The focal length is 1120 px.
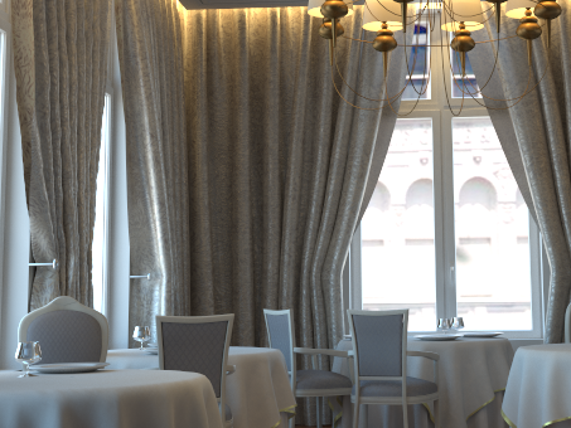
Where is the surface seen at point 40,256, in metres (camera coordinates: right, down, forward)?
(-1.60, 0.27, 7.52)

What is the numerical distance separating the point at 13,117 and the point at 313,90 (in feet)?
13.5

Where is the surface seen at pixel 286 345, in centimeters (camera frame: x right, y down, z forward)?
(2, 106, 920)

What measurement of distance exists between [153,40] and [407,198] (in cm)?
856

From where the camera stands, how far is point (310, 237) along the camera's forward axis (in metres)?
10.8

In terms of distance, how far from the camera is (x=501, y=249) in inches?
682

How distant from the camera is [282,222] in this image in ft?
35.5

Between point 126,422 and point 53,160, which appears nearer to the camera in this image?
point 126,422

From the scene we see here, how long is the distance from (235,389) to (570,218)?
431 centimetres

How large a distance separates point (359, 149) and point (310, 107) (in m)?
0.72

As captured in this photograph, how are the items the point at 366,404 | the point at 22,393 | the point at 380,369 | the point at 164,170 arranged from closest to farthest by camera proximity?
the point at 22,393, the point at 380,369, the point at 366,404, the point at 164,170

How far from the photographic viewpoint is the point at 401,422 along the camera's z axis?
907 centimetres

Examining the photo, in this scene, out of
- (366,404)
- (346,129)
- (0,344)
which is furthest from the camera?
(346,129)

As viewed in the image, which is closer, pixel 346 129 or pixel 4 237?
pixel 4 237

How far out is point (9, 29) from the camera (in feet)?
24.9

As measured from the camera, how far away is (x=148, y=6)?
31.7ft

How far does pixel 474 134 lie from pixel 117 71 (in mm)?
8730

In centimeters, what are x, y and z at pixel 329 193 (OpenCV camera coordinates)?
(43, -20, 1074)

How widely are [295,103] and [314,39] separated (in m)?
0.73

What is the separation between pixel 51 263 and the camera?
748cm

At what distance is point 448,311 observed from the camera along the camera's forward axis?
11.0m

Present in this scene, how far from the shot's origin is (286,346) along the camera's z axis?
9211 millimetres

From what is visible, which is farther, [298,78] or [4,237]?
[298,78]
